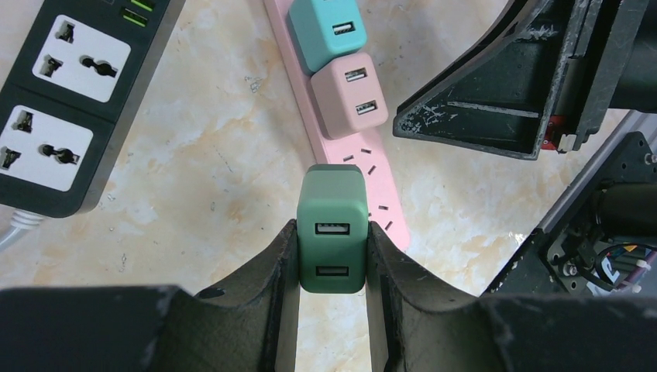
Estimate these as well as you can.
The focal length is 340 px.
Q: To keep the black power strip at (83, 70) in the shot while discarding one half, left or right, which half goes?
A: right
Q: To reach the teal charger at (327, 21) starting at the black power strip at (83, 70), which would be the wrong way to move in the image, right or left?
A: left
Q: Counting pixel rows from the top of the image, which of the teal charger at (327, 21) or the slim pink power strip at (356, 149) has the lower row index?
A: the teal charger
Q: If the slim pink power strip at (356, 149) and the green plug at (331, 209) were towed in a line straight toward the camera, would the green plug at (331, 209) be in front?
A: yes
